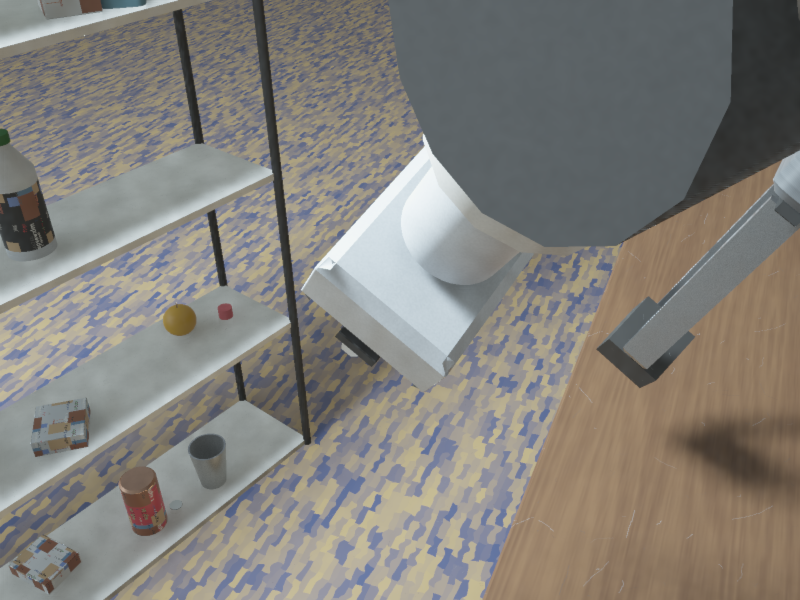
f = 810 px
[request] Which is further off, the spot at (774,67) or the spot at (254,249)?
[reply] the spot at (254,249)
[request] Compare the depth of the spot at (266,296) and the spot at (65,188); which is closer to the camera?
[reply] the spot at (266,296)
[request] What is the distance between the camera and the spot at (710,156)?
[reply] ~14 cm
